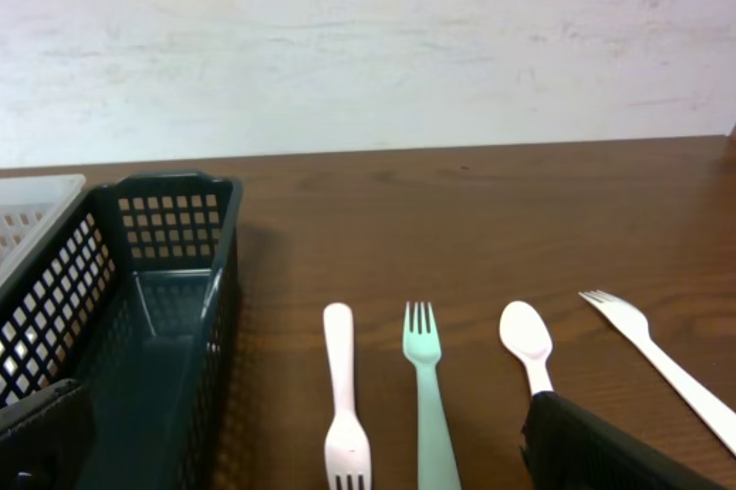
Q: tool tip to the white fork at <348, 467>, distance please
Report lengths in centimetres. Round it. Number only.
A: 18
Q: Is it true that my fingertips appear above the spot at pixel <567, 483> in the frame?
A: yes
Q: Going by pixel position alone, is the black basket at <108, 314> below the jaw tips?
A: no
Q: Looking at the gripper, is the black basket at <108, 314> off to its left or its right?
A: left
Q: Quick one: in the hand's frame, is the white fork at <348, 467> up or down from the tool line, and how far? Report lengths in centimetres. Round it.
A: 14 down
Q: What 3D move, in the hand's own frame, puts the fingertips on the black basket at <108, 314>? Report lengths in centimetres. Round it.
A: 16 to the left, then 13 down, then 24 forward
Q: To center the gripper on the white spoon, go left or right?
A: right
